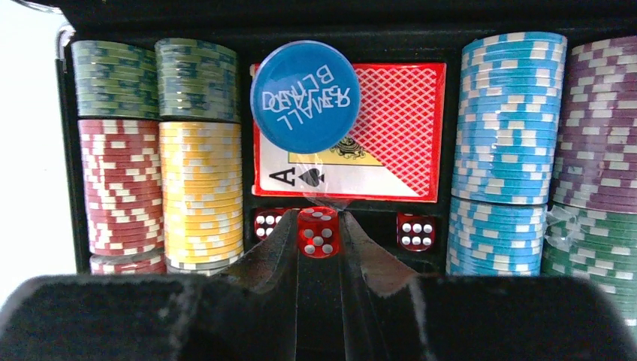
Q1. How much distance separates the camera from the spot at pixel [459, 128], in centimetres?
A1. 14.7 centimeters

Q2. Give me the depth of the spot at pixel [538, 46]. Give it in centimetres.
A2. 12.2 centimeters

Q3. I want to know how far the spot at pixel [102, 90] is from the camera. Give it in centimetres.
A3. 15.0 centimeters

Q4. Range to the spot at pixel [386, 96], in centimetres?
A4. 15.1 centimeters

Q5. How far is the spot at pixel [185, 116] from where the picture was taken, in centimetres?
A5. 14.8 centimeters

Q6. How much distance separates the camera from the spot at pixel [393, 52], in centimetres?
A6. 14.9 centimeters

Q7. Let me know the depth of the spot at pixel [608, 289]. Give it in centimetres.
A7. 13.1 centimeters

